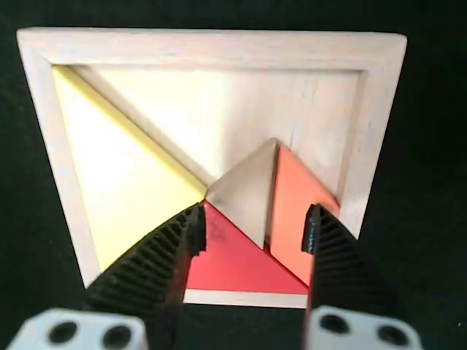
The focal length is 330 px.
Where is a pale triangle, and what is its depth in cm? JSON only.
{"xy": [241, 195], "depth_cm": 13.7}
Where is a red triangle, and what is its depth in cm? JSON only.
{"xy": [234, 265], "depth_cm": 15.3}
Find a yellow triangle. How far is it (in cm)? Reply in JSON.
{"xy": [135, 186], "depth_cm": 13.7}
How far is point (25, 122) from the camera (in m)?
0.130
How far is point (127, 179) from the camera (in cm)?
13.5
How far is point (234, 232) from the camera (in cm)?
14.4
